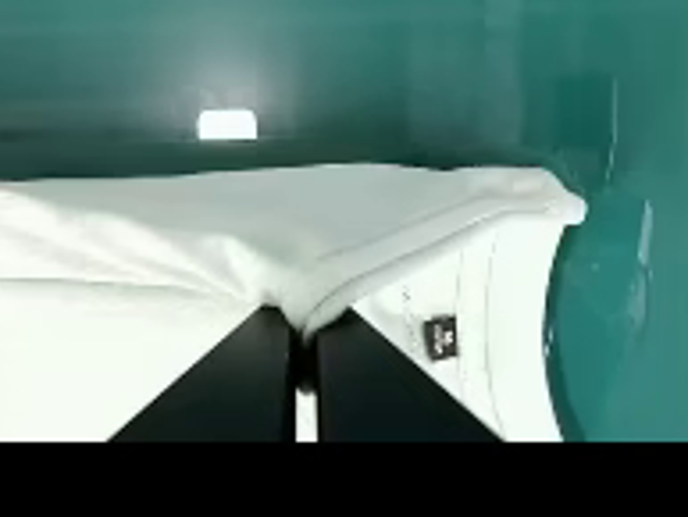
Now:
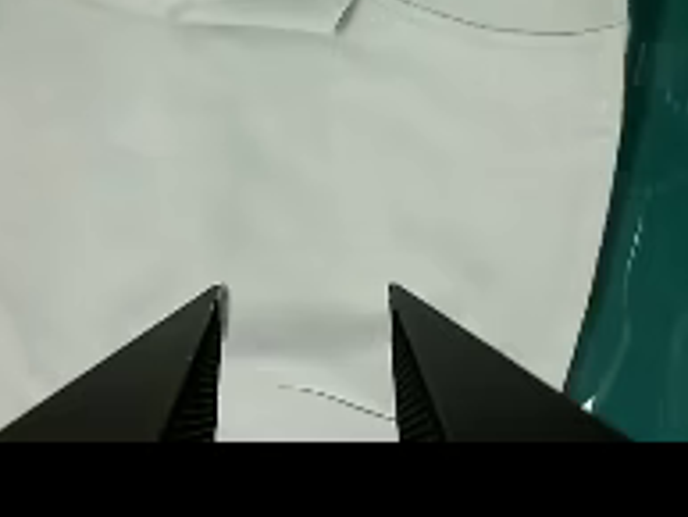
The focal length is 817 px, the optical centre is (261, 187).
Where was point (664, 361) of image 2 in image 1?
out of view
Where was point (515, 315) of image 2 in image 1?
out of view
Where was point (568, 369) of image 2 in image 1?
out of view
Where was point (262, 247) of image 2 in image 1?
out of view
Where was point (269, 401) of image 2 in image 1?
out of view
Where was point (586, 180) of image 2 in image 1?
out of view
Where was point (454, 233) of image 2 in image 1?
out of view
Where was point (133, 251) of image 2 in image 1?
out of view
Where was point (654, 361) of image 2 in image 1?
out of view
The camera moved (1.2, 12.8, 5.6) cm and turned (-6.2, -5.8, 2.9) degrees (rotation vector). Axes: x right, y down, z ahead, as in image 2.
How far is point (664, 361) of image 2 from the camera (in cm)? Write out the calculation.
In image 1: out of view, so can't triangulate
Depth by eye: about 28.4 cm
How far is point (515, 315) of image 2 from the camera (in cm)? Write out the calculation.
In image 1: out of view, so can't triangulate
Depth by eye: about 29.8 cm
